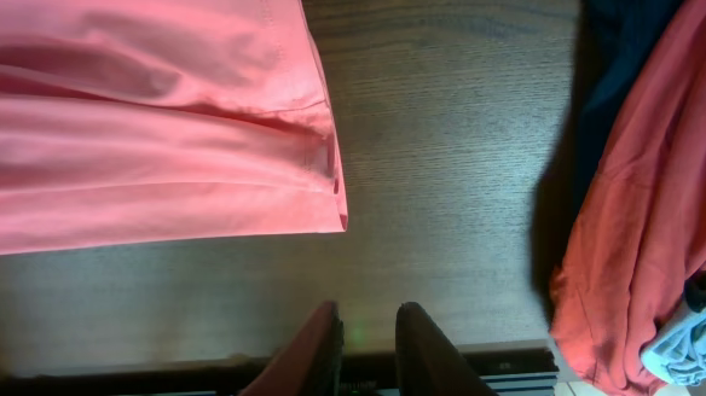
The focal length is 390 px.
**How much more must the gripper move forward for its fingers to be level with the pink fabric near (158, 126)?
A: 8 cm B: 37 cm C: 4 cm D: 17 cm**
D: 17 cm

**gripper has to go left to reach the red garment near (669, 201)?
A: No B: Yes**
A: No

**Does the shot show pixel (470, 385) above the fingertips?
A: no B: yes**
A: no

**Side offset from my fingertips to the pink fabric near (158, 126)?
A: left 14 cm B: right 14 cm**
A: left 14 cm

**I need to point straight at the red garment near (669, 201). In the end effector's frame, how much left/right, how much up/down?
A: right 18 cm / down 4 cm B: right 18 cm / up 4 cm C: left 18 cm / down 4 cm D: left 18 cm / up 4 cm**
A: right 18 cm / down 4 cm

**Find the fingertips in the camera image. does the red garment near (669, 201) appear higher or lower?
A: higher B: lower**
A: higher

